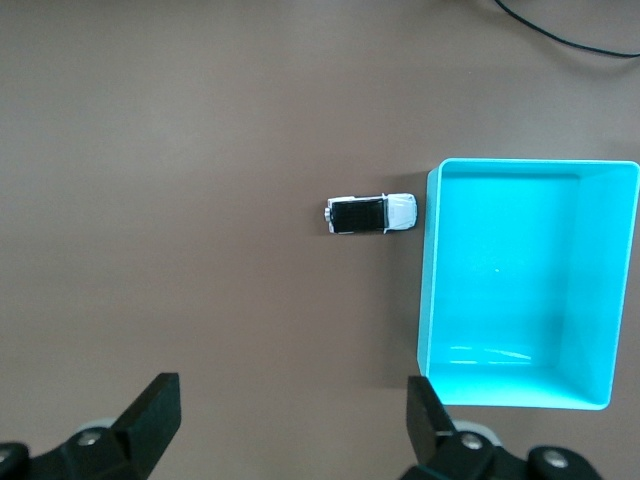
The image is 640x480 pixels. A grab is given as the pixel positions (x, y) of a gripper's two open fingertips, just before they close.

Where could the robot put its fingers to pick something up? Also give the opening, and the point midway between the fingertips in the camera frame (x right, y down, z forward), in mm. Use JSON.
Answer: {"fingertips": [[367, 190], [372, 236]], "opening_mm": 67, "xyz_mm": [69, -41, 564]}

